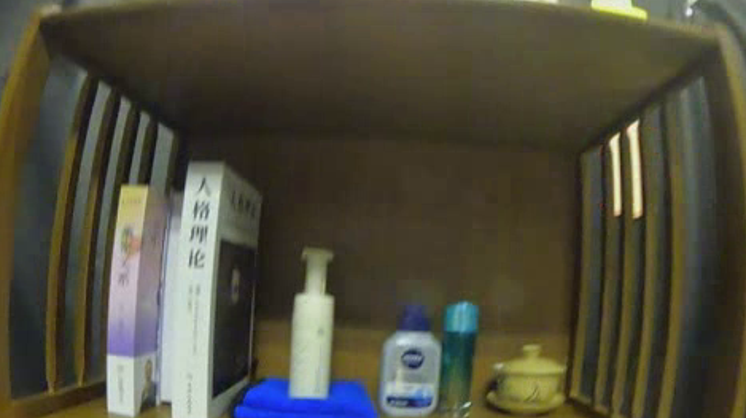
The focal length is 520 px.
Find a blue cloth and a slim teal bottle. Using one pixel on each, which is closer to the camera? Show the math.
Blue cloth: pixel (339, 410), depth ≈ 47.7 cm
Slim teal bottle: pixel (458, 318), depth ≈ 53.9 cm
Depths: 47.7 < 53.9
Closer: blue cloth
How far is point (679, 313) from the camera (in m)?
0.384
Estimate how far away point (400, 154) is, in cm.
65.7
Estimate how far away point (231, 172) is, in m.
0.470
